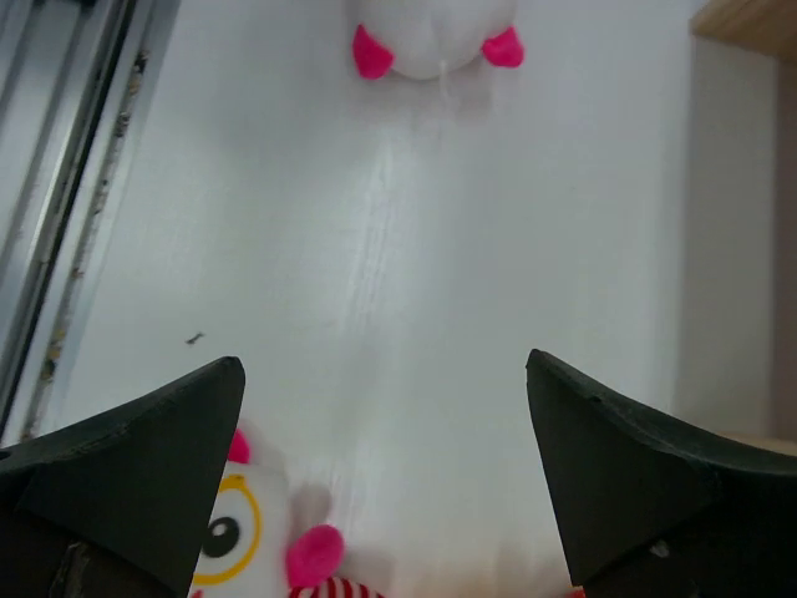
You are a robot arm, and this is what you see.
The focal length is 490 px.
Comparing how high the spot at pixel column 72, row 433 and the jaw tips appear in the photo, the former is lower.
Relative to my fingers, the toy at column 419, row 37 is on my right.
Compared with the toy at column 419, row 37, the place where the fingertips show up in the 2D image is lower.
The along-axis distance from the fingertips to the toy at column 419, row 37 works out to 26.7cm.
